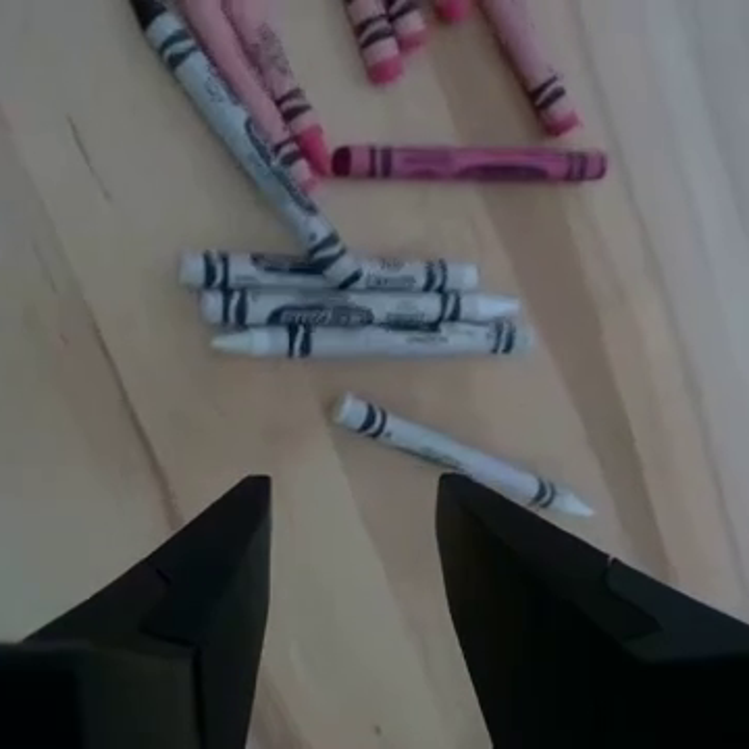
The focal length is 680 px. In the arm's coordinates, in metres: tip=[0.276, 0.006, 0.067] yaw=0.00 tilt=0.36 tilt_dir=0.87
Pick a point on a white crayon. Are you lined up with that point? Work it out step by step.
White crayon: pixel (360, 417)
Going straight down, the gripper lands at: (268, 420)
Offset right in the picture ≈ 0.025 m
Offset up in the picture ≈ 0.001 m
Picture right, in the arm's axes = (cos(yaw), sin(yaw)) = (cos(0.00), sin(0.00)) = (1.000, 0.000)
Picture up, in the arm's axes = (-sin(yaw), cos(yaw)) = (0.000, 1.000)
Move = offset right * picture right + offset up * picture up = 0.025 * (1.000, 0.000) + 0.001 * (0.000, 1.000) = (0.025, 0.001) m
Target = tip + move = (0.276, 0.006) + (0.025, 0.001) = (0.301, 0.007) m
Length of the move = sqrt(0.025^2 + 0.001^2) = 0.025 m
Lined up (within 0.02 m)? 0.025 >= 0.02, so no
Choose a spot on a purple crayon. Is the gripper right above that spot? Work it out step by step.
Purple crayon: pixel (365, 163)
Going straight down, the gripper lands at: (268, 420)
Offset right in the picture ≈ 0.025 m
Offset up in the picture ≈ 0.069 m
Picture right, in the arm's axes = (cos(yaw), sin(yaw)) = (cos(0.00), sin(0.00)) = (1.000, 0.000)
Picture up, in the arm's axes = (-sin(yaw), cos(yaw)) = (0.000, 1.000)
Move = offset right * picture right + offset up * picture up = 0.025 * (1.000, 0.000) + 0.069 * (0.000, 1.000) = (0.025, 0.069) m
Target = tip + move = (0.276, 0.006) + (0.025, 0.069) = (0.301, 0.075) m
Length of the move = sqrt(0.025^2 + 0.069^2) = 0.073 m
Lined up (within 0.02 m)? 0.073 >= 0.02, so no
